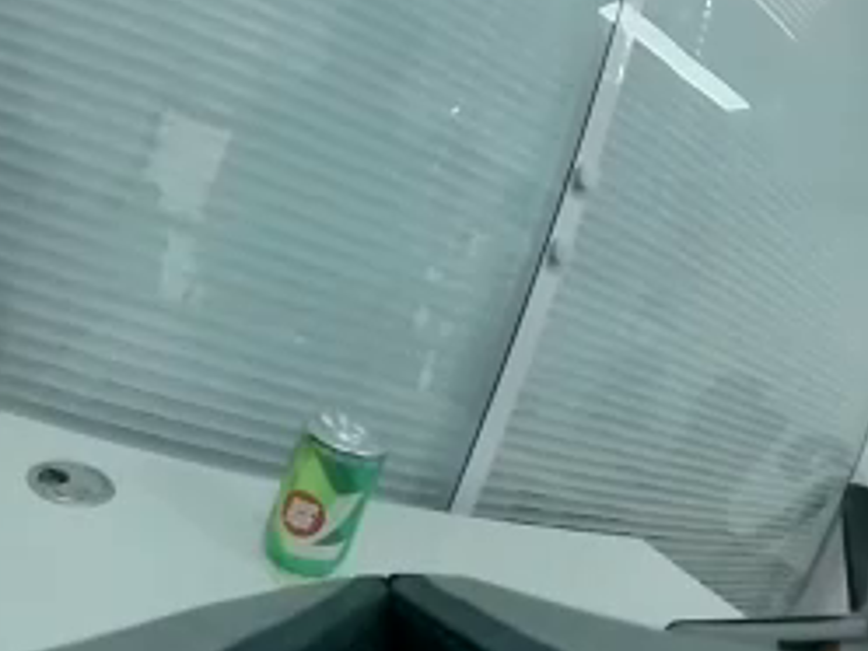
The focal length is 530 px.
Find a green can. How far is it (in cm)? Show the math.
Location: (334, 470)
Edges: (285, 479), (363, 512)
Apparent span = √((363 - 285)² + (512 - 479)²) = 85 px
True span ≈ 5.9 cm
Distance = focal length · true span / apparent span = 530 · 5.9 / 85 = 36.8 cm
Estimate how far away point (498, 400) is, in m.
0.628
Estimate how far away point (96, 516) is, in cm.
33.4
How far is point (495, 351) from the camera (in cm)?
63.1
